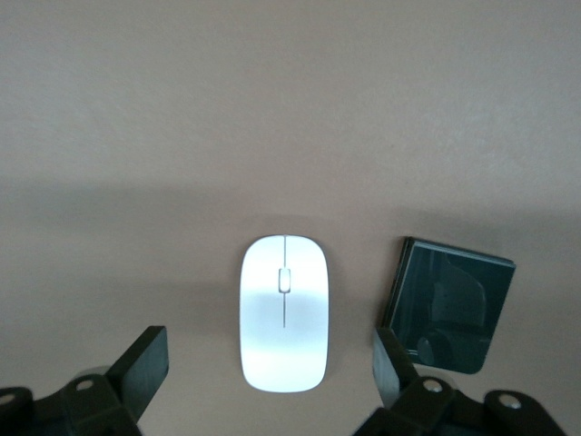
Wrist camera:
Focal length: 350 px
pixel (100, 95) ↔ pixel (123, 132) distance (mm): 26
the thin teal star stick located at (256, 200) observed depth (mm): Can't see any thin teal star stick
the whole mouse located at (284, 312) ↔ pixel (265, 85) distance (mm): 142
